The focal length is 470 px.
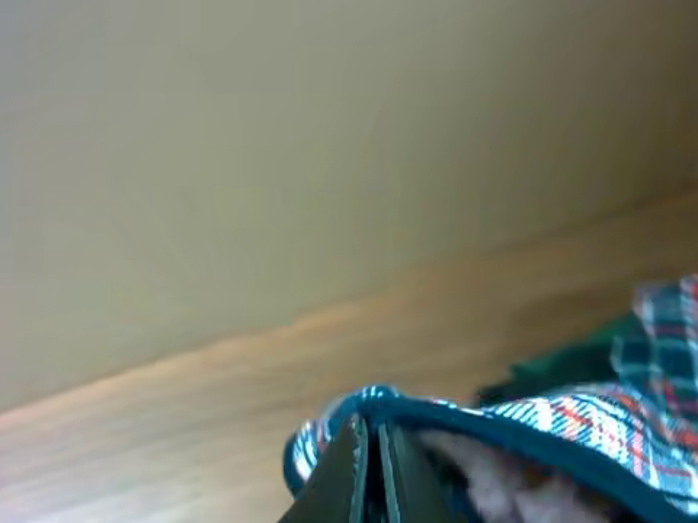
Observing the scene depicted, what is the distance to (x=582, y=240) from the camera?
50.0 cm

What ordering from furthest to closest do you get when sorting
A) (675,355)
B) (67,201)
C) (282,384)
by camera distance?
(282,384) > (67,201) > (675,355)

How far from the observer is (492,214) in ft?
1.539

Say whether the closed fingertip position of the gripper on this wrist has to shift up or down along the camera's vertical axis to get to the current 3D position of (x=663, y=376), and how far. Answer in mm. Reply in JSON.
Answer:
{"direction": "down", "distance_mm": 34}

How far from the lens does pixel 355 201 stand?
16.65 inches

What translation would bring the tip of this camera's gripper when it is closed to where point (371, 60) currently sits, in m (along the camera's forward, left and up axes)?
(0.239, -0.010, 0.178)

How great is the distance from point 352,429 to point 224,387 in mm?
436

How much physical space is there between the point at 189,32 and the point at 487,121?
236mm

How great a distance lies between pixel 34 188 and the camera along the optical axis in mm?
354

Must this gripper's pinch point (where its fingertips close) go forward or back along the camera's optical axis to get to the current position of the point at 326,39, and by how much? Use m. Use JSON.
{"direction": "forward", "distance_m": 0.223}

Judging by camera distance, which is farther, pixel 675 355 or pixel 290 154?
pixel 290 154

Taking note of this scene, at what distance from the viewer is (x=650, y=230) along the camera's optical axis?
0.487m

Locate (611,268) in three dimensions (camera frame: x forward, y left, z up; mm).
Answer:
(466, -271, -7)

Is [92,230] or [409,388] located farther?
[409,388]

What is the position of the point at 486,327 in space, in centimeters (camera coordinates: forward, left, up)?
(45.5, -13.5, -6.5)

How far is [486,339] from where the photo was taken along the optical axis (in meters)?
0.446

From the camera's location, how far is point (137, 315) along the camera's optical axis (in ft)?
1.541

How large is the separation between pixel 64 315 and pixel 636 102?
55.6 centimetres

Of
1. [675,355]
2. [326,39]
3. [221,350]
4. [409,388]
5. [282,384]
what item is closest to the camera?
[675,355]

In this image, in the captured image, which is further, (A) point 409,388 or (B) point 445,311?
(B) point 445,311

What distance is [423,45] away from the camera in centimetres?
33.3

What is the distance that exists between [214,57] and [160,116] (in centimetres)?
5.8

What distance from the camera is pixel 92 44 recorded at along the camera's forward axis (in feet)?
0.962

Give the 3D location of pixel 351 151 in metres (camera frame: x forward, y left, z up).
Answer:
(0.385, -0.002, 0.089)

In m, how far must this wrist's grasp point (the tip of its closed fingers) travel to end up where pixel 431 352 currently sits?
0.369

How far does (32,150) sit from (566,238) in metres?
0.491

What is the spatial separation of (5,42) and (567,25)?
37.2 centimetres
